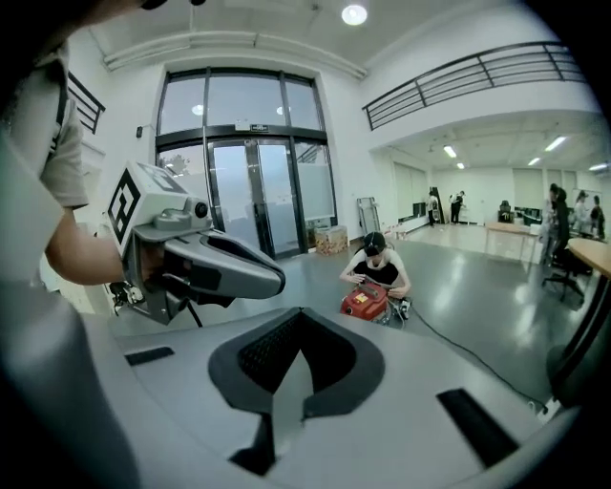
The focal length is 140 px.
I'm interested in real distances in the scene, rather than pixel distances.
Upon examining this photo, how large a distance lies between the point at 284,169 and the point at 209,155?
1.461 meters

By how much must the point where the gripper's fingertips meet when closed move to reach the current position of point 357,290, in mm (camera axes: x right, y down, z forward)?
(371, 281, 757)

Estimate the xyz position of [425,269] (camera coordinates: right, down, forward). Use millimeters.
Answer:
(1753, 435, 1642)

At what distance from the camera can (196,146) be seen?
199.7 cm

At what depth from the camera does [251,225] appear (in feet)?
8.744

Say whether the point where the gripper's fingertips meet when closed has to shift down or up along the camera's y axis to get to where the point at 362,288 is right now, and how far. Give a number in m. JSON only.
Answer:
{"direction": "down", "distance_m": 0.265}

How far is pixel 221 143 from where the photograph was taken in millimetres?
2162

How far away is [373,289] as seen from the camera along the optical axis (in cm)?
80.5

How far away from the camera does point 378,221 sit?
3535mm

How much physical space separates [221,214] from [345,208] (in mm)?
2578

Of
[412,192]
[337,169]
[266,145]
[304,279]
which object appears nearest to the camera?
[304,279]

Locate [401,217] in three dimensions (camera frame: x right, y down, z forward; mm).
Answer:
(3593, -777, 4523)

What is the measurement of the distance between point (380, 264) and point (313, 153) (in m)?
2.867

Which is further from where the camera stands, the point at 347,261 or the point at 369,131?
the point at 369,131

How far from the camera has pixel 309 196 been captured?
3.125 metres

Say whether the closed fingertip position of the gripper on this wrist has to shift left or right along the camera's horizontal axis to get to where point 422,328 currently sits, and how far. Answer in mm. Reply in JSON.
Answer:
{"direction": "right", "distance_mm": 971}

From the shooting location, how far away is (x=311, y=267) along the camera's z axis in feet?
7.955

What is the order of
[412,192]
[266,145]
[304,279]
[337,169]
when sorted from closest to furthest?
[304,279]
[266,145]
[337,169]
[412,192]

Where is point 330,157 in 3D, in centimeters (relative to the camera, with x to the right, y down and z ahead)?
(70.5, -193.0, 309.9)

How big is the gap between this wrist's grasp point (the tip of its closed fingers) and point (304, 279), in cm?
201.4

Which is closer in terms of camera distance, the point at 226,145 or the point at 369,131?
the point at 226,145

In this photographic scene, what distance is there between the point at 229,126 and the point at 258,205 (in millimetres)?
1625

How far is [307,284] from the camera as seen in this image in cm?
190.6

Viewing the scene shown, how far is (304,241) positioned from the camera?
10.247ft

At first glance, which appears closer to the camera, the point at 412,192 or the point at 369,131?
the point at 369,131

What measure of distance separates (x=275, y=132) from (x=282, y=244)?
2.304m

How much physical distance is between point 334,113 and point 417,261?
11.767ft
